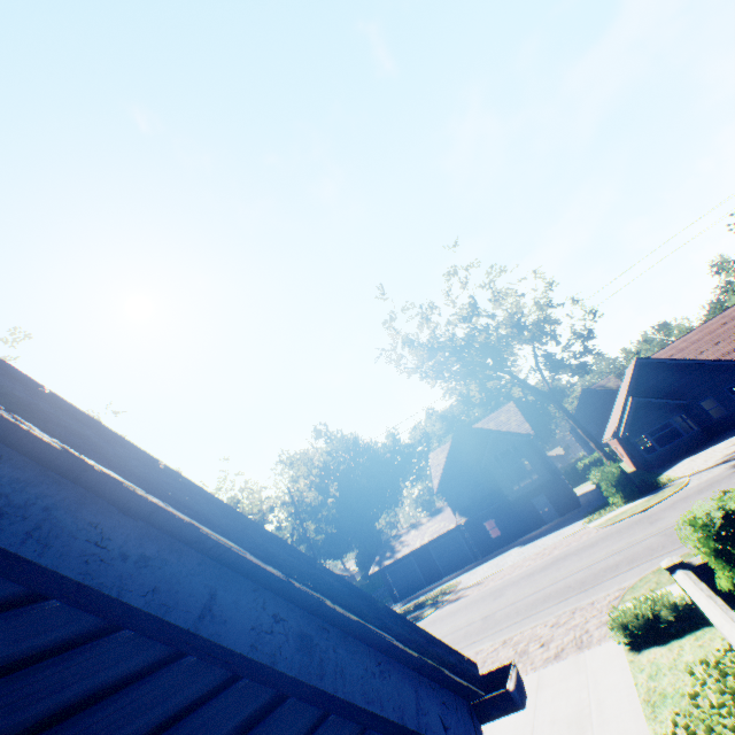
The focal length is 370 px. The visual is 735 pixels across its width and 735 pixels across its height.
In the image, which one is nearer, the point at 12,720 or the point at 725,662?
the point at 12,720

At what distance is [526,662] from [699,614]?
15.2 ft

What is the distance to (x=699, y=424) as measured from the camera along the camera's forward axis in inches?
1132

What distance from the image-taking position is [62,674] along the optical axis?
104 centimetres

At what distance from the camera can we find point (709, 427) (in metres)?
28.5

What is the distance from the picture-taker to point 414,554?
36750 mm

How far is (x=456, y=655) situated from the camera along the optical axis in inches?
69.4

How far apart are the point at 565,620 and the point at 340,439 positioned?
59.0m

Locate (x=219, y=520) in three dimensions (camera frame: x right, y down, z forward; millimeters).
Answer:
(-467, 486, 1164)

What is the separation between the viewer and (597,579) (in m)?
13.2

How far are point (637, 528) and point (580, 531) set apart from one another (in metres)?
6.35

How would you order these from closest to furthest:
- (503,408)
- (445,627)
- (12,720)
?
(12,720) → (445,627) → (503,408)

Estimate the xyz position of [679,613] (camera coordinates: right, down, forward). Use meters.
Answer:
(6.83, 5.40, 8.05)

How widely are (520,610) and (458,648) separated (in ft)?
9.36

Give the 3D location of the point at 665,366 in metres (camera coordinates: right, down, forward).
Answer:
(24.73, -0.05, 30.50)

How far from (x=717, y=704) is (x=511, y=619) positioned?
31.7ft

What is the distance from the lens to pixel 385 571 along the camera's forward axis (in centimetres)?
3772

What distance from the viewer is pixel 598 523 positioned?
21.2 metres

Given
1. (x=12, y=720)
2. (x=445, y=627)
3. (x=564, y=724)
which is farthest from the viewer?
(x=445, y=627)

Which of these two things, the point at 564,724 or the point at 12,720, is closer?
the point at 12,720

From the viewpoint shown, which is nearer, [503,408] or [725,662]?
[725,662]

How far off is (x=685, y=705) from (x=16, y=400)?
9.59m

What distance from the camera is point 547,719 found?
749 cm
